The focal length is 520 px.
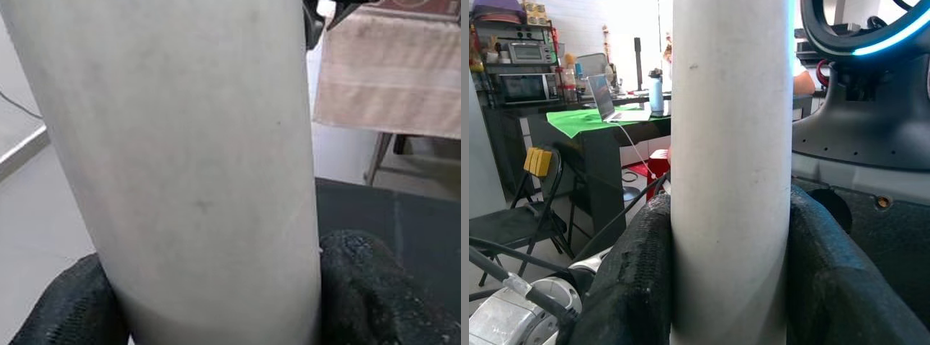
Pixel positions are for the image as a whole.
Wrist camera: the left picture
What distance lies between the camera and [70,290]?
0.244 feet

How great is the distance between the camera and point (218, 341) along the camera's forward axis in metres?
0.075

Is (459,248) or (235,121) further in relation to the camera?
(459,248)

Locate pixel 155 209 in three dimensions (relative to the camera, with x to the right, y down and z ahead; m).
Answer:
(-0.009, 0.005, 0.065)

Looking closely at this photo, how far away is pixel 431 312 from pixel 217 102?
0.038m

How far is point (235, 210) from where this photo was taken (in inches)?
2.57

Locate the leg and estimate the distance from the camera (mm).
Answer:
(191, 203), 64 mm

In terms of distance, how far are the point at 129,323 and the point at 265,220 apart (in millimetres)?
31

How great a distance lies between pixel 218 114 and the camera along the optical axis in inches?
2.42

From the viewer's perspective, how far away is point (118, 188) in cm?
6.5

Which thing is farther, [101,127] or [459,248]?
[459,248]

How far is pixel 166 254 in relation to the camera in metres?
0.067

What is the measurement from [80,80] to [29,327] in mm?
35

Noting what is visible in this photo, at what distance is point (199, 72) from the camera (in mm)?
60

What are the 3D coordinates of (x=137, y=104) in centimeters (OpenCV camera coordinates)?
(-1.1, -0.8, 6.0)

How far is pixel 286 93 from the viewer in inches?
2.55
